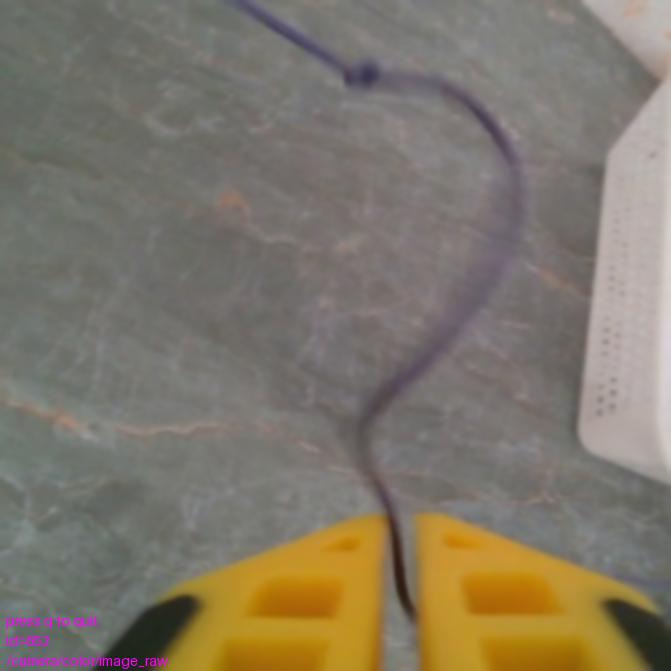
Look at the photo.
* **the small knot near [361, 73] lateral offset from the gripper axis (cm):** 3 to the left
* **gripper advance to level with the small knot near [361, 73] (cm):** 37
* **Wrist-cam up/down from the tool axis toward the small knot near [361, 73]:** up
